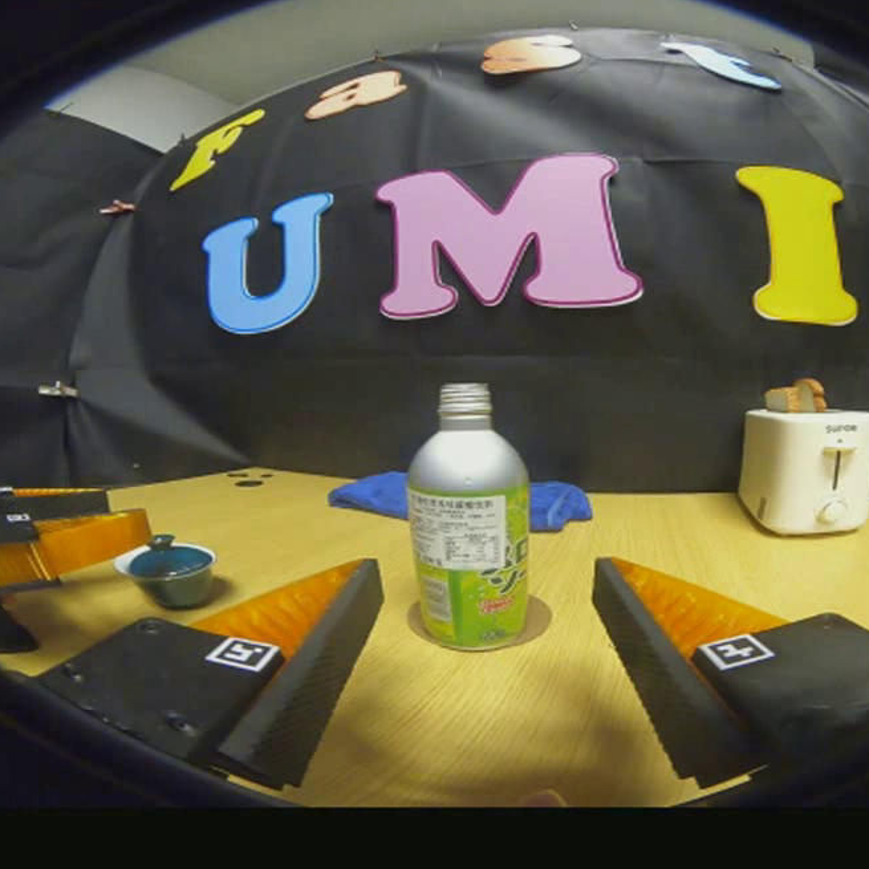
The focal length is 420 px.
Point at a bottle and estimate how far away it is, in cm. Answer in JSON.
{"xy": [468, 490], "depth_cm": 22.6}
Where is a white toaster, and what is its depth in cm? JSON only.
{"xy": [811, 450], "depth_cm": 33.7}
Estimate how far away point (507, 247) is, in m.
0.562
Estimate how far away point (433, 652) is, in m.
0.242
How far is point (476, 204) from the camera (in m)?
0.556
